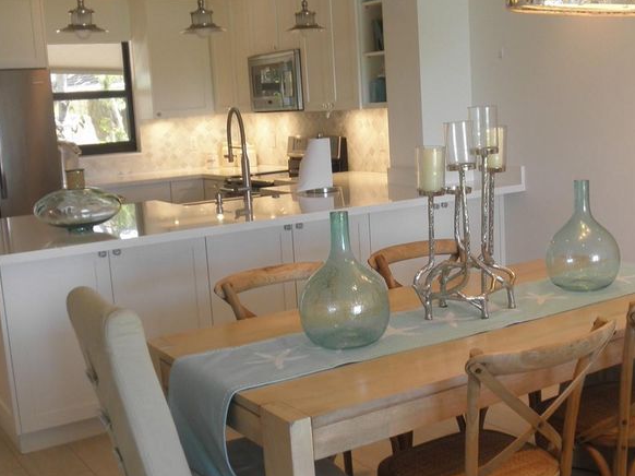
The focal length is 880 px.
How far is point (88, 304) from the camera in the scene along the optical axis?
2.10 metres

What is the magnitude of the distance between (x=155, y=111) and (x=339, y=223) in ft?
17.3

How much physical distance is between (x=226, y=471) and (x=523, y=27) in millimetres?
3370

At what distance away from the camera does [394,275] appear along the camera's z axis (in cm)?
465

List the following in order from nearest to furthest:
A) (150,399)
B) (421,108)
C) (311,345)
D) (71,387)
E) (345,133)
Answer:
(150,399) < (311,345) < (71,387) < (421,108) < (345,133)

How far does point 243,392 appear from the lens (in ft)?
7.12

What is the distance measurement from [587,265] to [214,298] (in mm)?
1909

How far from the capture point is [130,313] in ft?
6.57

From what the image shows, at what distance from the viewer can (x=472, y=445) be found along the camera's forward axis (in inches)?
81.7

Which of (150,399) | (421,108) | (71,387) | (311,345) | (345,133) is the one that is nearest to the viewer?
(150,399)

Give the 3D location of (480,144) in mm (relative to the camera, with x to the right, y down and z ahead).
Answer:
(503, -288, 2700)

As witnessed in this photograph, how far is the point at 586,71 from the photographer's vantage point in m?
4.42

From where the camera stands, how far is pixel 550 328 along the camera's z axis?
250 centimetres

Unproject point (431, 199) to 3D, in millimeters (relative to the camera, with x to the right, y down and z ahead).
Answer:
(336, -114, 2590)

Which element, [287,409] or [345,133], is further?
[345,133]

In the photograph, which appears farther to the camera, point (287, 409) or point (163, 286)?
point (163, 286)

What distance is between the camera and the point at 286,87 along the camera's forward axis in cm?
663

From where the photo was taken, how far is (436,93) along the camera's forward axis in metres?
5.17

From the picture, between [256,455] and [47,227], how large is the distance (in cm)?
232

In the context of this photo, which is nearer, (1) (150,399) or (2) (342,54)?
(1) (150,399)

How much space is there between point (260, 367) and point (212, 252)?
1844 millimetres

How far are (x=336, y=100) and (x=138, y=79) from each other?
7.17 feet

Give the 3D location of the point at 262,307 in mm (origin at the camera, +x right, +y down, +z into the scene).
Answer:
(-266, 337, 4322)
